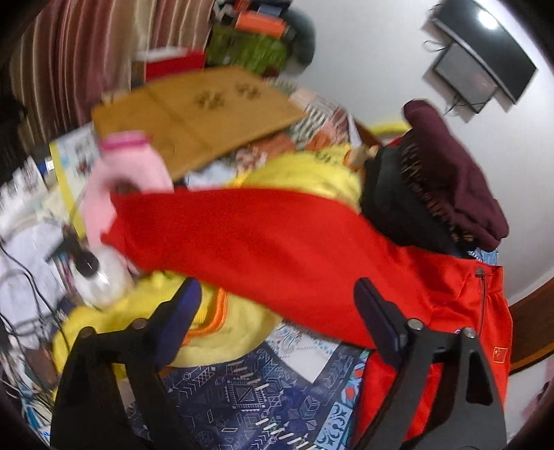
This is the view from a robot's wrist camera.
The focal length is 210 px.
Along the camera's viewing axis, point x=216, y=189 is 0.25 metres out.
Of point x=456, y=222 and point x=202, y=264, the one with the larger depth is point x=456, y=222.
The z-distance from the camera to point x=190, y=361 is 0.15 metres.
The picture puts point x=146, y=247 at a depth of 0.24 metres.
